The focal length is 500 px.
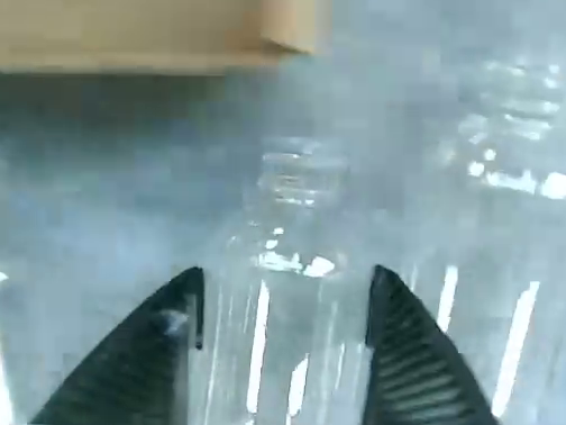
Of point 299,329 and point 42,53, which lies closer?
point 42,53

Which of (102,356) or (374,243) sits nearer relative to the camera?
(102,356)

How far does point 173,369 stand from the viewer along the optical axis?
0.10 meters

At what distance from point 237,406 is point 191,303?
5.7cm

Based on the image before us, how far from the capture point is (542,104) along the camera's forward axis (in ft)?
0.42

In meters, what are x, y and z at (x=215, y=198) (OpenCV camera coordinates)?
(-0.018, -0.004, 0.136)

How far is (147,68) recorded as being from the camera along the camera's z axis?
12.6 cm

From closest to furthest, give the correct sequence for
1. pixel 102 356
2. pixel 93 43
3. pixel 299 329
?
pixel 102 356, pixel 93 43, pixel 299 329

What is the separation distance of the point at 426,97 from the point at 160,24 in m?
0.07

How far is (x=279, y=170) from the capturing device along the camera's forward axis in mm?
133

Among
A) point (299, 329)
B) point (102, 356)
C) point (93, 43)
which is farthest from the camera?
point (299, 329)

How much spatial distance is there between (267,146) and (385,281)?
4.5 centimetres

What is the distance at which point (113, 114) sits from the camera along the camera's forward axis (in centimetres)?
13.0

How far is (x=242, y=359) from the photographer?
0.15 metres

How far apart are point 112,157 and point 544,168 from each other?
0.373ft

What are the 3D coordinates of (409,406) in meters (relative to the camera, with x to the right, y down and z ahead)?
(0.021, 0.032, 0.085)

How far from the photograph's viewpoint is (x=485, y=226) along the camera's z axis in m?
0.14

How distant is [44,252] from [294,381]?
0.262 feet

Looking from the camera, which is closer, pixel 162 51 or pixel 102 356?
pixel 102 356

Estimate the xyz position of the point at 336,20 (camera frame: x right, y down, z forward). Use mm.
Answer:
(13, -47, 123)

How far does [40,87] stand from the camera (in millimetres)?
128

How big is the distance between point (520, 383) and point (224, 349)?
8.8cm

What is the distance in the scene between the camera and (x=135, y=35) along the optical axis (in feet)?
0.41
